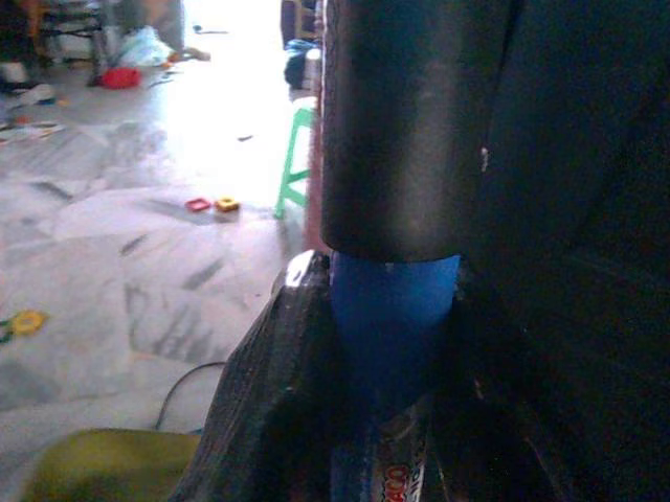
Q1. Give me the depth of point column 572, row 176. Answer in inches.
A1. 15.2in.

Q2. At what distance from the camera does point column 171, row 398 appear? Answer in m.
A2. 0.905m.

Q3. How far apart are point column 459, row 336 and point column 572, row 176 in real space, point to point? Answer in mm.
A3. 381mm.

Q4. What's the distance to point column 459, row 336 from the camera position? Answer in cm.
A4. 6.7cm.

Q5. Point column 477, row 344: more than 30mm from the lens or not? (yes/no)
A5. Yes.

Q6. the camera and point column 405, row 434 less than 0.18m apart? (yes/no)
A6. Yes.

